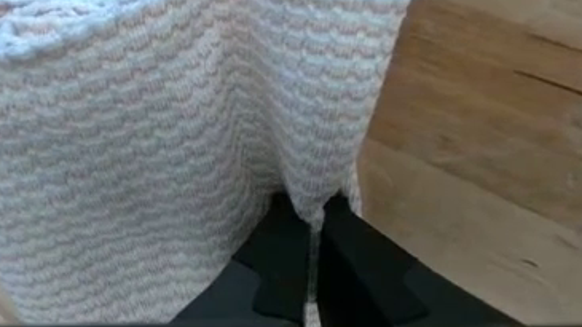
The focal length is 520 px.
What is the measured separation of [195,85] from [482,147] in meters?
0.049

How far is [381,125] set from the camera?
0.092 m

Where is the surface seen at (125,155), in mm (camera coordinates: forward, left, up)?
(95, 31, 2)

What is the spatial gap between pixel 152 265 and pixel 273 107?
0.048 meters

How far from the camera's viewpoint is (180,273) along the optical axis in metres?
0.115

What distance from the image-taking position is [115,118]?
0.090m

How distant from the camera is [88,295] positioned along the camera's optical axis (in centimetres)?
11.6

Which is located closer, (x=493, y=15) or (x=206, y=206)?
(x=493, y=15)

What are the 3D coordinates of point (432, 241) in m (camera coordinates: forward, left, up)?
(0.101, -0.027, -0.015)

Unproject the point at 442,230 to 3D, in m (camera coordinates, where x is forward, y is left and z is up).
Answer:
(0.098, -0.028, -0.012)

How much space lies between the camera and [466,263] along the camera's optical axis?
0.326 ft

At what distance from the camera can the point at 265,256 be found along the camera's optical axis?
7.7 cm

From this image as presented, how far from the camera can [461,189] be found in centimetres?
9.1

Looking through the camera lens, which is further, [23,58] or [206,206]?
[206,206]

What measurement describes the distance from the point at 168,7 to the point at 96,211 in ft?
0.150

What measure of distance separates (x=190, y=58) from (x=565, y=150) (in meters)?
0.061

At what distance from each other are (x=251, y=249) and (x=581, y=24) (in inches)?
2.19

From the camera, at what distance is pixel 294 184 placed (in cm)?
9.6

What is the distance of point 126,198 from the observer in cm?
10.2

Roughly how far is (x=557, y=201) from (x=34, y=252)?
100 mm
